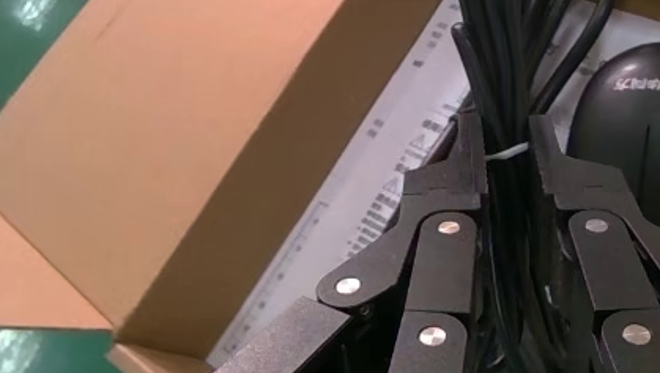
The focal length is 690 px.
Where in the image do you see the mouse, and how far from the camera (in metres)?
[659, 134], 0.218 metres

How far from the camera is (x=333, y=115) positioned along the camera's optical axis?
0.302 metres

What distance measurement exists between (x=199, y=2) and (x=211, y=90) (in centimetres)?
5.5

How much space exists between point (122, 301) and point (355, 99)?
0.400 feet

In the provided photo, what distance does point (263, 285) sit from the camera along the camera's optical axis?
30.7 cm

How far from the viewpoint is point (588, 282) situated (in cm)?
10.1

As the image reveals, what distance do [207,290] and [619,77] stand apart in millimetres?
181

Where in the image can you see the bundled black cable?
(503, 7)

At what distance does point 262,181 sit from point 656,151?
6.05 inches

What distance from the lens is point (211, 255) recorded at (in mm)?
285

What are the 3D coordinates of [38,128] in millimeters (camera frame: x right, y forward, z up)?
(-132, 344, 28)

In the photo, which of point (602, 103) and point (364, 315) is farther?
point (602, 103)

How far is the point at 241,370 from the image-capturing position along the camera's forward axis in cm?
9.7

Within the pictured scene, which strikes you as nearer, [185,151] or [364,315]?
[364,315]

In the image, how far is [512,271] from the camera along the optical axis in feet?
0.514

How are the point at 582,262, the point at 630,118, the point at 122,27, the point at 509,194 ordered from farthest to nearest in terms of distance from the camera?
1. the point at 122,27
2. the point at 630,118
3. the point at 509,194
4. the point at 582,262

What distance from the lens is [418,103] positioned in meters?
0.308

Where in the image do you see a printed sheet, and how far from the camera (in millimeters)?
(405, 134), 305 millimeters

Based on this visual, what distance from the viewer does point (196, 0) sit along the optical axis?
1.075 feet

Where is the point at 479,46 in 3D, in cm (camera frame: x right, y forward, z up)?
(3.4, 15.2, 3.2)
